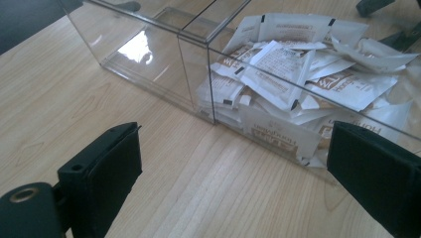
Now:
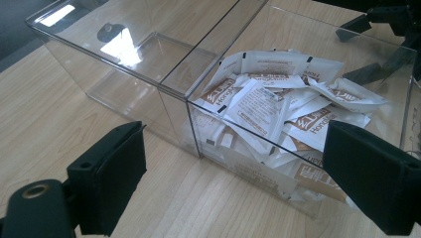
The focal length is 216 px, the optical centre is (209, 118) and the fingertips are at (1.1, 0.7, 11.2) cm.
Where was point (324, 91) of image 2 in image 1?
[348, 50]
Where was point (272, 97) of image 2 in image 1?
[293, 55]
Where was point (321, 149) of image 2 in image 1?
[345, 106]
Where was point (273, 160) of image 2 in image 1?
[294, 118]
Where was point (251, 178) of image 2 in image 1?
[269, 141]
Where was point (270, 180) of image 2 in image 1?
[290, 142]
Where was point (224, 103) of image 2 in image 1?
[242, 65]
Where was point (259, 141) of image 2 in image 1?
[280, 97]
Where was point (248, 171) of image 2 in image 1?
[266, 133]
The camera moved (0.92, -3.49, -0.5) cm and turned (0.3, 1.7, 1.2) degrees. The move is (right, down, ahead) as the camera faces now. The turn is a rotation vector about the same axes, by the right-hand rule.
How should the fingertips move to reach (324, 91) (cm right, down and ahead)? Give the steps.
Same point in image 1: (348, 50)
Lens distortion: small
With the camera's turn undone = (348, 50) rotated by (-0.3, -1.7, -1.2) degrees = (337, 50)
Shift in y = 50 − 91 = -41 px
Pixels from centre = 50 − 118 = -68 px
Depth = (focal length × move down − pixels from centre × move ahead) ÷ shift = (216 × (-3.49) − (-68) × (-0.5)) ÷ (-41) = (-753.84 − 34) ÷ (-41) = -787.84 ÷ (-41) = 19.2 cm
Right of the camera = (x − centre x) × depth ÷ focal length = (324 − 209) × 19.2 ÷ 216 = 10.2 cm
Down from the camera = (y − centre y) × depth ÷ focal length = (91 − 118) × 19.2 ÷ 216 = -2.4 cm
From the fingertips = (right, down, depth) − fingertips = (10.2, -2.4, 19.2) − (1.1, 0.7, 11.2) = (9.1, -3.1, 8.0) cm
Between the fingers? no
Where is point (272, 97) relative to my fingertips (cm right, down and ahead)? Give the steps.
Same point in image 1: (293, 55)
Lens distortion: small
With the camera's turn undone = (293, 55) rotated by (-0.3, -1.7, -1.2) degrees = (284, 55)
Shift in y = 55 − 97 = -42 px
Pixels from centre = 55 − 118 = -63 px
Depth = (focal length × move down − pixels from centre × move ahead) ÷ shift = (216 × (-3.49) − (-63) × (-0.5)) ÷ (-42) = (-753.84 − 31.5) ÷ (-42) = -785.34 ÷ (-42) = 18.7 cm
Right of the camera = (x − centre x) × depth ÷ focal length = (272 − 209) × 18.7 ÷ 216 = 5.5 cm
Down from the camera = (y − centre y) × depth ÷ focal length = (97 − 118) × 18.7 ÷ 216 = -1.8 cm
From the fingertips = (right, down, depth) − fingertips = (5.5, -1.8, 18.7) − (1.1, 0.7, 11.2) = (4.4, -2.5, 7.5) cm
Between the fingers? no
